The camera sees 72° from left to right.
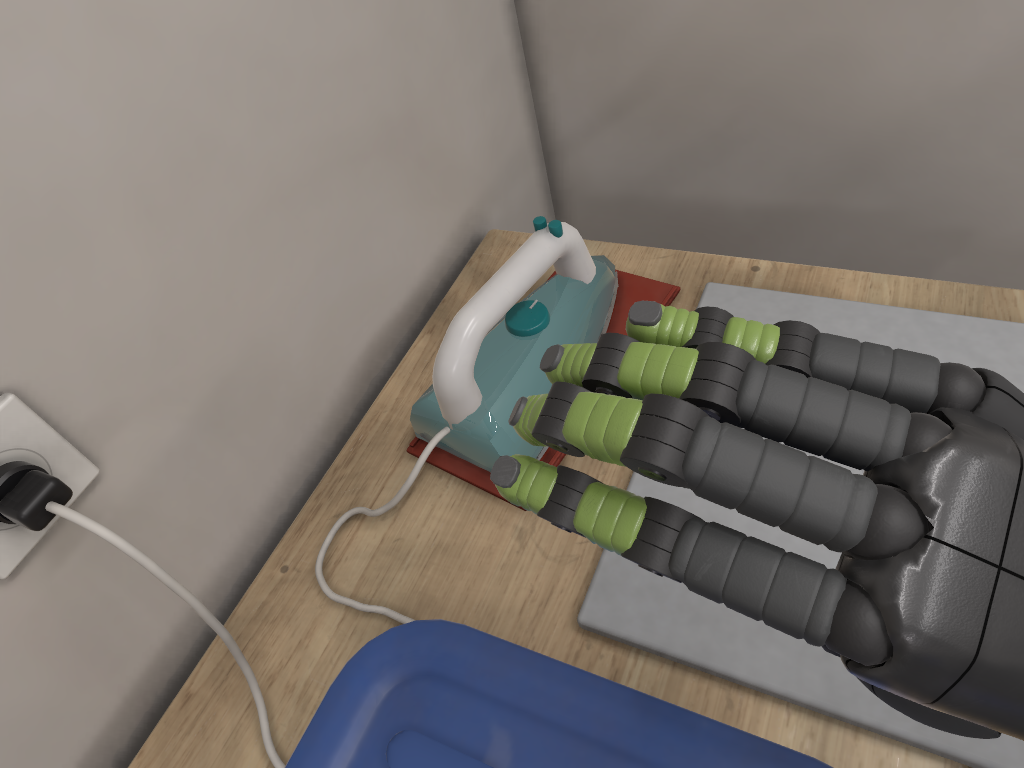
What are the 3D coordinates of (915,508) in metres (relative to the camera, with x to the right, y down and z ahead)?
(0.084, 0.026, 0.147)

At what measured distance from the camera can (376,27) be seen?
65.1cm

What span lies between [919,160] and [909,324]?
28.5 cm

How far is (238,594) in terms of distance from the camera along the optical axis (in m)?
0.631

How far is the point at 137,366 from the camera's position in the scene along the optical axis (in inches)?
19.56

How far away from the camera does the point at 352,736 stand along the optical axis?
0.322 metres

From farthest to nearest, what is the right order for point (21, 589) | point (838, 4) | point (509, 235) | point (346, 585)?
point (509, 235), point (838, 4), point (346, 585), point (21, 589)

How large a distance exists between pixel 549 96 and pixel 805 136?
328 millimetres

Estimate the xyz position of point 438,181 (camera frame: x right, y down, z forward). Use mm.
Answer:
(-82, -226, 791)

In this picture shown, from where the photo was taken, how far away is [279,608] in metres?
0.598

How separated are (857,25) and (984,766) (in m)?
0.677

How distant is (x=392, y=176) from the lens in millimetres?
715

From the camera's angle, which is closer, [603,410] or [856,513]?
[856,513]

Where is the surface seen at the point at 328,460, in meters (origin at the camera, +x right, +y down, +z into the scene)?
(-0.184, 0.077, 0.710)

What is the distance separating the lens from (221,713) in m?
0.549

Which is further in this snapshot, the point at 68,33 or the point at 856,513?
the point at 68,33

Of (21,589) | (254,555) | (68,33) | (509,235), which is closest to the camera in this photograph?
(68,33)

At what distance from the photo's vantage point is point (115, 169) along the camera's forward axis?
45.5cm

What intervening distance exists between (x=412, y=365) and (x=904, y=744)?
53.0 cm

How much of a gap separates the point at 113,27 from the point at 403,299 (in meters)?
0.382

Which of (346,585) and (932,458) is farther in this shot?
(346,585)

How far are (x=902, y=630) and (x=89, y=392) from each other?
1.597ft

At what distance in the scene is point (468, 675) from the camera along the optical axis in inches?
12.92
